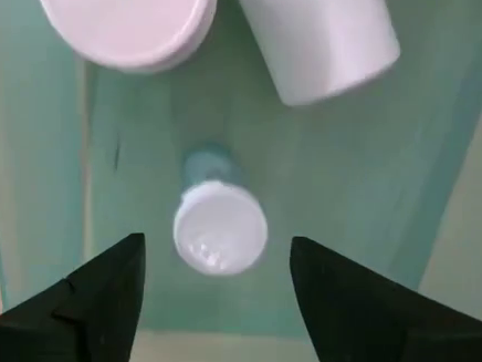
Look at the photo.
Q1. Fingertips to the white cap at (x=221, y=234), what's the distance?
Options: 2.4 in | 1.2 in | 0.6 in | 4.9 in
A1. 0.6 in

